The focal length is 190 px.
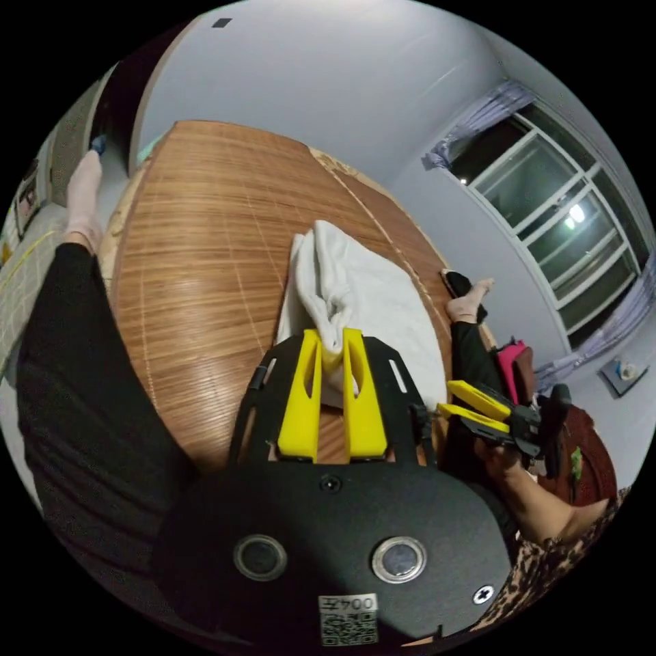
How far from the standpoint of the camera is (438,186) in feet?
5.339

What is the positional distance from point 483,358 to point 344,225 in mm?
574

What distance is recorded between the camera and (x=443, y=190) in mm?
1604

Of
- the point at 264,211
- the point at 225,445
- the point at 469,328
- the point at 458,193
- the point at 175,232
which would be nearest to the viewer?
the point at 225,445

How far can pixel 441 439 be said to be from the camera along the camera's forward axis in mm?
348

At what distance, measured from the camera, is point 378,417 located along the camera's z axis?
71 mm

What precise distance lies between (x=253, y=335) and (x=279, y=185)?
0.475 meters

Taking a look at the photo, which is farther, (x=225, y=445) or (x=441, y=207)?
(x=441, y=207)

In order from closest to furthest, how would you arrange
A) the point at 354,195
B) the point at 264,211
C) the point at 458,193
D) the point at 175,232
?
the point at 175,232
the point at 264,211
the point at 354,195
the point at 458,193

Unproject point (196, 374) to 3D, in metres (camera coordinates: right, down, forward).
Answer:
(-0.147, 0.042, 0.176)

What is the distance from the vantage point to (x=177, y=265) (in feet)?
0.668

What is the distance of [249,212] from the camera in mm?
325

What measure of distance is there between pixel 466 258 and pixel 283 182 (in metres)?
1.990

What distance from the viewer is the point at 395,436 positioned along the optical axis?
0.210 feet

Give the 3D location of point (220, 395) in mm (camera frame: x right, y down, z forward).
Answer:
(-121, 65, 182)

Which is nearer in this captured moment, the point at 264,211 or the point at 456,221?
the point at 264,211

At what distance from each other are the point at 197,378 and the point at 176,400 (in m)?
0.034

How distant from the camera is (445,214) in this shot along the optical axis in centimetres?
167.5

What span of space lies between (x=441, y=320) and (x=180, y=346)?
702mm

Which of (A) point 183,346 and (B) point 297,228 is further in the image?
(B) point 297,228

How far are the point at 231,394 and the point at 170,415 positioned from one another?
2.82 inches

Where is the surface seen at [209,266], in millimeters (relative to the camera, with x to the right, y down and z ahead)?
(-175, -98, 233)

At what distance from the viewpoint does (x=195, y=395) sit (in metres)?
0.167
